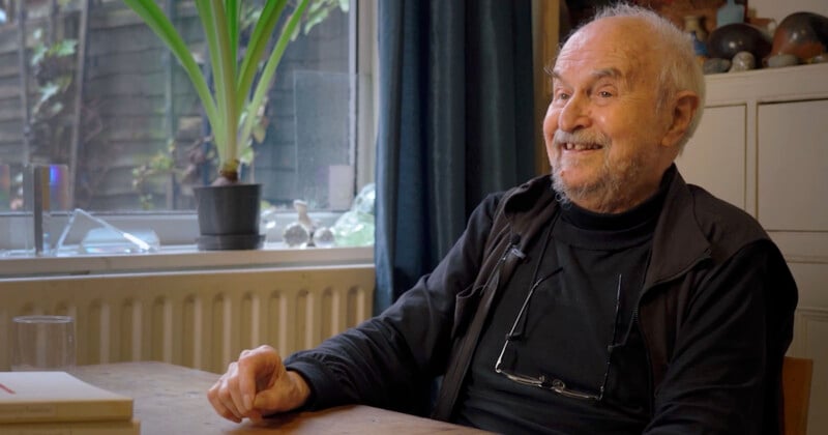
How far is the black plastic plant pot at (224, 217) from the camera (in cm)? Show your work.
Opposite edges: (197, 217), (260, 217)
True size ≈ 15.4 cm
Size in the image = 260 - 197 = 63 px
Focal length ≈ 1040 px
Distance from the camera = focal length · true size / size in the image = 1040 · 15.4 / 63 = 254.2 cm
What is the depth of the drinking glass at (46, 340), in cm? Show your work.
Opposite edges: (12, 343), (75, 343)
True size ≈ 9.7 cm
Size in the image = 75 - 12 = 63 px
Distance from the camera = focal length · true size / size in the image = 1040 · 9.7 / 63 = 160.1 cm
